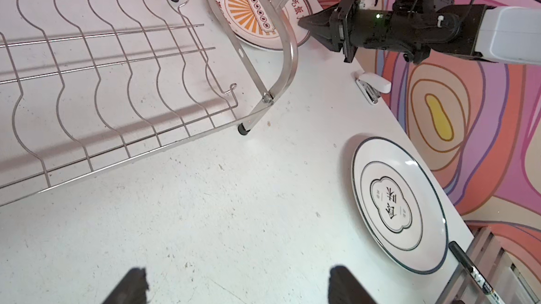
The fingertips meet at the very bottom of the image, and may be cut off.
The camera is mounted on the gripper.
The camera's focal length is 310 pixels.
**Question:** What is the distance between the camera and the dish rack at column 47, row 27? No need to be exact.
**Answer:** 370mm.

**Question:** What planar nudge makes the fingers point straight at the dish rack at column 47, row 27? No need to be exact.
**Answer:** Left 222mm / up 3mm.

